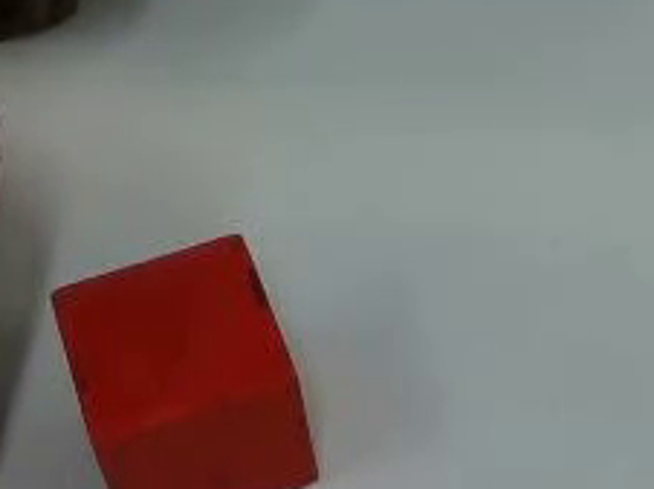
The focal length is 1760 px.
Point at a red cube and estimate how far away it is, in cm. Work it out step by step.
Pixel: (186, 386)
Opposite edges: (86, 421), (289, 353)
Size in the image = √((289 − 86)² + (421 − 353)²) = 214 px
Real size ≈ 4.8 cm
Distance = focal length × real size ÷ size in the image = 1760 × 4.8 ÷ 214 = 39.5 cm
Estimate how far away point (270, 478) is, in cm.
43.9
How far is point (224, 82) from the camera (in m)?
0.543
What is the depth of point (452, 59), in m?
0.546
